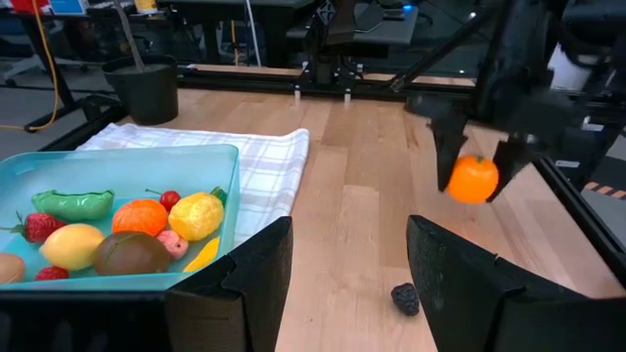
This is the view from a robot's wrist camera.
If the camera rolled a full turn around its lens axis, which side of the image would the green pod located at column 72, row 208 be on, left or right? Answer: left
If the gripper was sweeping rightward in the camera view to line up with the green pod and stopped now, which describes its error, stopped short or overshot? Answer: overshot
